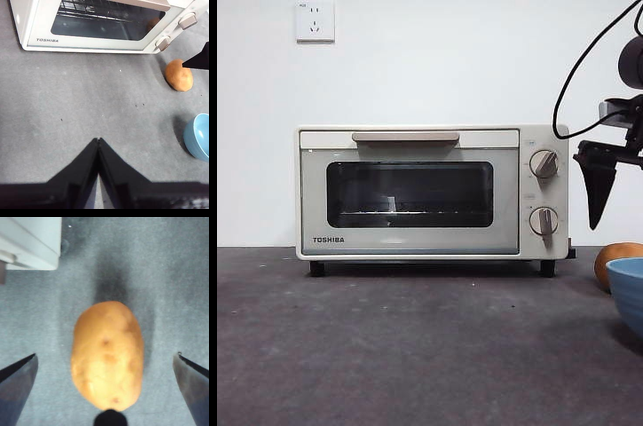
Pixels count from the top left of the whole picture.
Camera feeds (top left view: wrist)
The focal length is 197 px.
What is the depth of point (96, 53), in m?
0.48
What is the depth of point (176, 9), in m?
0.39
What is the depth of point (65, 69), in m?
0.42
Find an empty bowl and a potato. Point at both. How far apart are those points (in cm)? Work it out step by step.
Empty bowl: pixel (208, 137), depth ≈ 51.3 cm
Potato: pixel (179, 75), depth ≈ 52.8 cm
Offset in the image plane ≈ 17.5 cm
Depth offset = 52.8 - 51.3 = 1.5 cm
Distance = √(offset in the image plane² + depth offset²) = √(17.5² + 1.5²) = 17.6 cm
